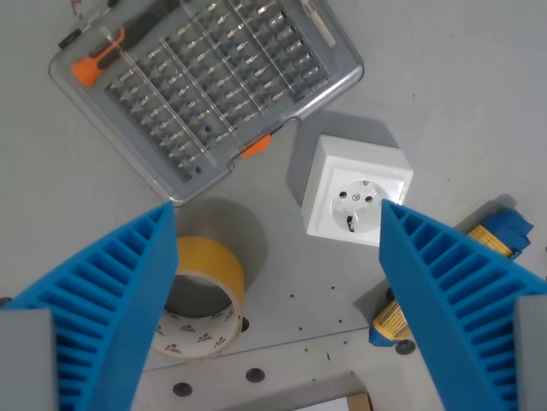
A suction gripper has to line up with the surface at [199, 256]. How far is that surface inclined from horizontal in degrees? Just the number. 89
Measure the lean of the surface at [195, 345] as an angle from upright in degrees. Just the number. 2
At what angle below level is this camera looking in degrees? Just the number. 64
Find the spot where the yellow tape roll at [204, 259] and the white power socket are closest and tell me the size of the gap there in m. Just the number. 0.07
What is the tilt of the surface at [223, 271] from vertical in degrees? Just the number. 0
